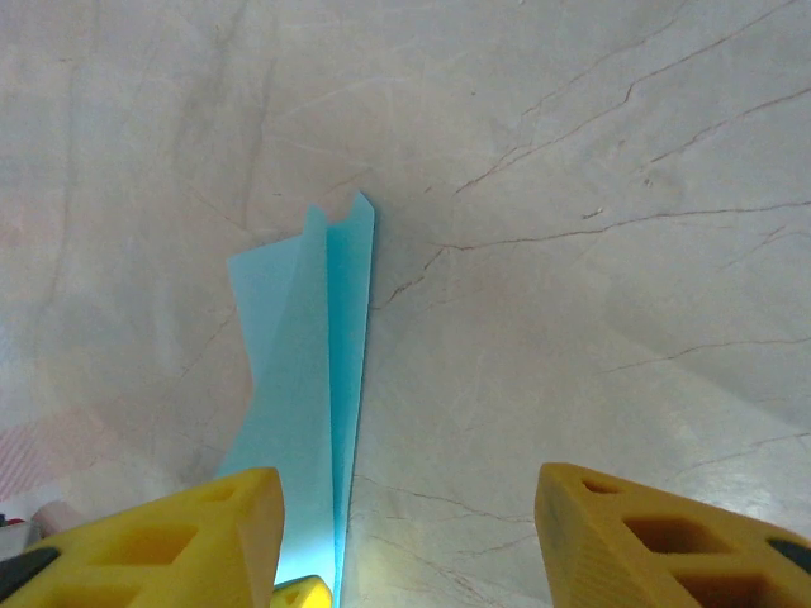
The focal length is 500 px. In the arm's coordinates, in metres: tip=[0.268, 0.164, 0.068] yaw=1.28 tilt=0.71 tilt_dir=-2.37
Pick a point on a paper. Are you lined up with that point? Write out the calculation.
Paper: at (302, 285)
Spot straight below the gripper: (533, 407)
Offset right in the picture ≈ -0.090 m
Offset up in the picture ≈ 0.029 m
Picture right, in the arm's axes = (cos(yaw), sin(yaw)) = (cos(1.28), sin(1.28)) = (0.287, 0.958)
Picture up, in the arm's axes = (-sin(yaw), cos(yaw)) = (-0.958, 0.287)
Move = offset right · picture right + offset up · picture up = -0.090 · (0.287, 0.958) + 0.029 · (-0.958, 0.287) = (-0.054, -0.078) m
New position = tip + move = (0.268, 0.164) + (-0.054, -0.078) = (0.214, 0.086) m
Length of the move = √((-0.054)² + (-0.078)²) = 0.095 m
Lined up (within 0.02 m)? 0.095 ≥ 0.02, so no
